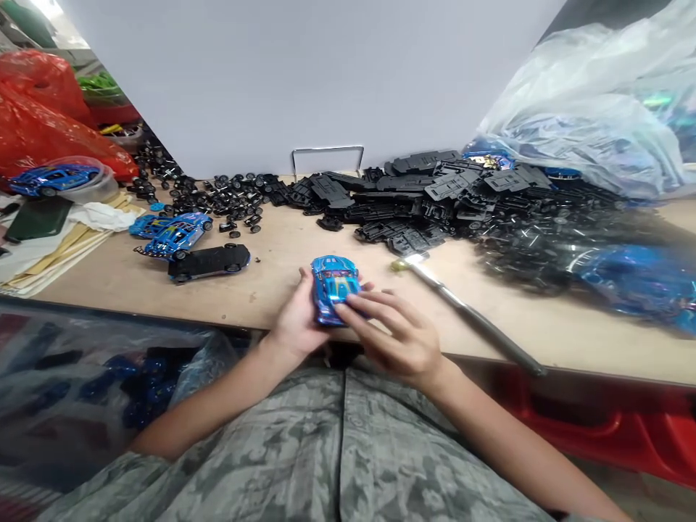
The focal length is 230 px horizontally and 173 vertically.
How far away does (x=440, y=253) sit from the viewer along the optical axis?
43.2cm

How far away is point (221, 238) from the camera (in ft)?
1.289

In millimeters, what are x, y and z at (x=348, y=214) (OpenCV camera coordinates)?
(-2, -116, 430)

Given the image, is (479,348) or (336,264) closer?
(336,264)

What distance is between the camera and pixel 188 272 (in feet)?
1.034

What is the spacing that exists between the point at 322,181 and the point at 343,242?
0.190 m

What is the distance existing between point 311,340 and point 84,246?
46.9 centimetres

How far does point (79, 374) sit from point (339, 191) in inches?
57.47

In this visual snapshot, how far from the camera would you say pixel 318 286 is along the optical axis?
0.915ft

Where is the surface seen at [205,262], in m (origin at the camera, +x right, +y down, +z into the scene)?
(-0.227, 0.003, 0.325)

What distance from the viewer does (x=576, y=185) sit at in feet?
1.811

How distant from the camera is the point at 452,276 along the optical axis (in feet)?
1.354

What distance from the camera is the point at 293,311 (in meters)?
0.258

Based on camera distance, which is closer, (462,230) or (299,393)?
(299,393)

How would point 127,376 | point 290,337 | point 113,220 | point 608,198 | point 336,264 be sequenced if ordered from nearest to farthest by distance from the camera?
point 290,337 < point 336,264 < point 113,220 < point 608,198 < point 127,376

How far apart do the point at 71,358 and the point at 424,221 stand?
1.574 metres

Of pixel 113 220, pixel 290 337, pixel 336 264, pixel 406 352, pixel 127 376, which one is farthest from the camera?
pixel 127 376

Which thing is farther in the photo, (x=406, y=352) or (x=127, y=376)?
(x=127, y=376)

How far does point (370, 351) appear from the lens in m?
0.231

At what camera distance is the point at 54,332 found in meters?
0.795

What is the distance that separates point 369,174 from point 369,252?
10.61 inches

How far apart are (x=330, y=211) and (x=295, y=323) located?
0.291 metres

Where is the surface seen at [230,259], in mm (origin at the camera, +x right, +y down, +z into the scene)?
(-189, -3, 334)
